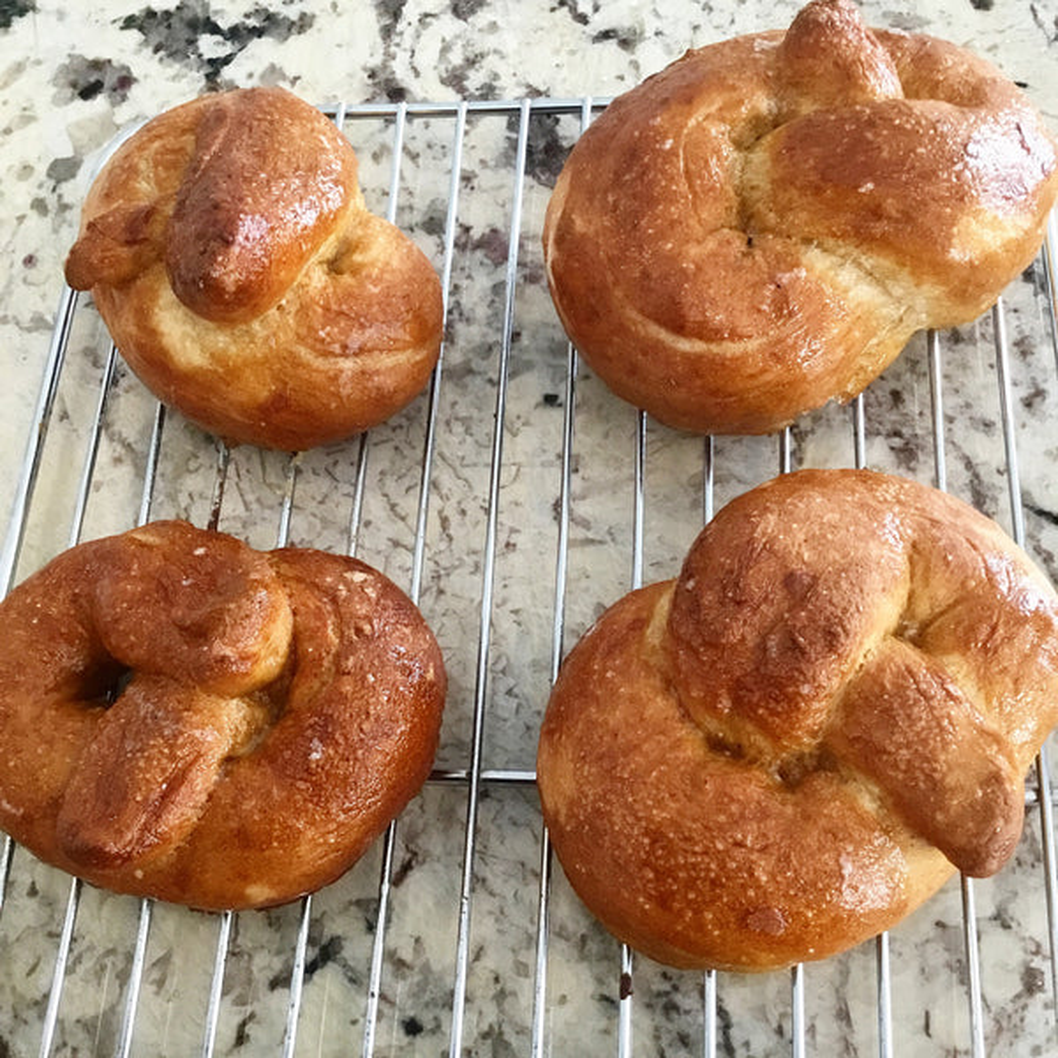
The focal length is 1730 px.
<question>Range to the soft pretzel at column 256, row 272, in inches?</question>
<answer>17.0 in</answer>
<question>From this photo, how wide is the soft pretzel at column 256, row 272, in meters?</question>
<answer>0.098 m</answer>
